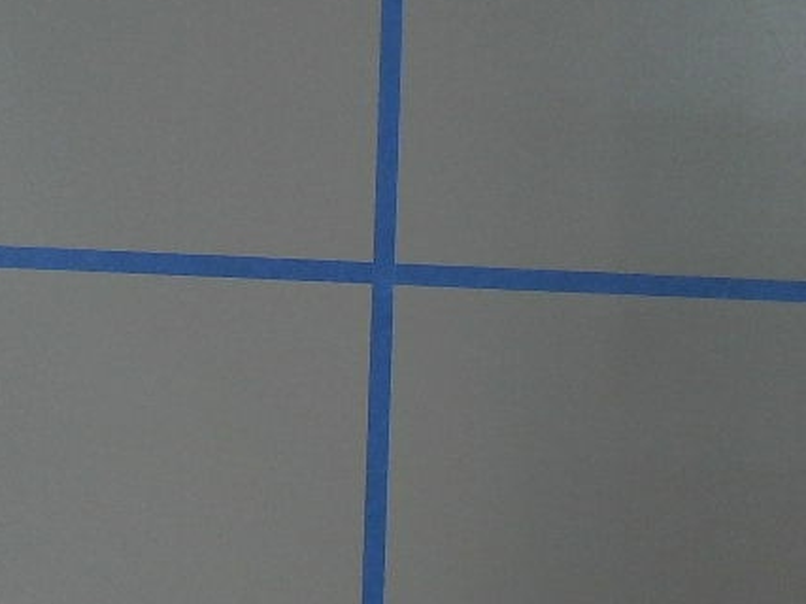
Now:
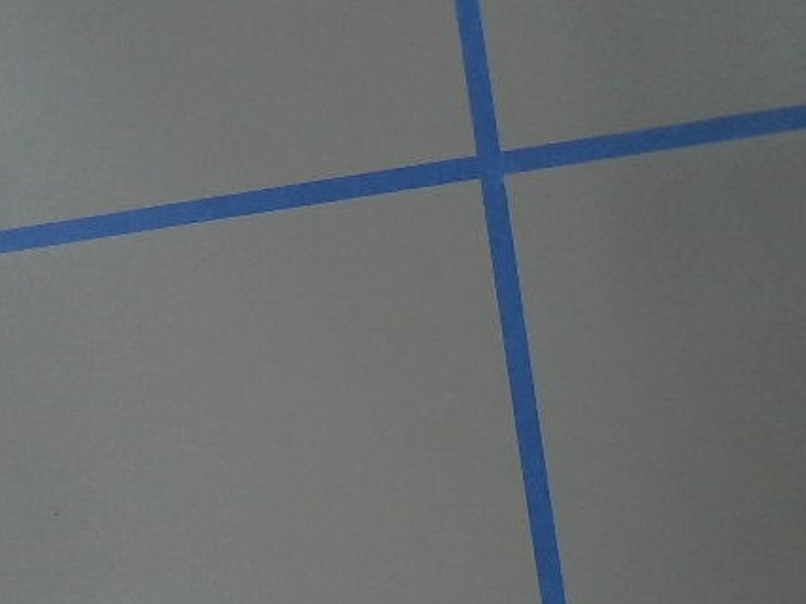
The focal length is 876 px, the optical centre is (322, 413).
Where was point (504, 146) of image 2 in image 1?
[399, 259]
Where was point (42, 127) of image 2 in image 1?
out of view
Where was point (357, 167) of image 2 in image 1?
[261, 250]
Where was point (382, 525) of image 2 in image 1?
[224, 589]
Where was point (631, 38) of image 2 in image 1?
[528, 184]
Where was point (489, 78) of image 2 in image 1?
[396, 193]
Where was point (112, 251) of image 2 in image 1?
[12, 283]
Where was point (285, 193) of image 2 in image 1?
[190, 261]
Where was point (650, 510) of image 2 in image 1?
out of view
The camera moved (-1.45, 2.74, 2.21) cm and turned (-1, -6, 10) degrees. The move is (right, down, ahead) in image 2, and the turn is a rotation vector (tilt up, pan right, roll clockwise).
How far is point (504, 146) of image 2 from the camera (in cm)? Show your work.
Match in image 1: (399, 259)
Lens distortion: small
Corrected for the turn = (399, 259) rotated by (1, 6, -10) degrees = (463, 222)
Shift in y = 222 - 146 = 76 px
Pixels from centre = 222 - 413 = -191 px
Depth = (focal length * move down - pixels from centre * move ahead) / shift = (876 * 2.74 - (-191) * 2.21) / 76 = (2400.24 - (-422.11)) / 76 = 2822.35 / 76 = 37.1 cm
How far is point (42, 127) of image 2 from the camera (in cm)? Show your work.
Match in image 1: out of view, so can't triangulate
Depth by eye ~ 38.9 cm
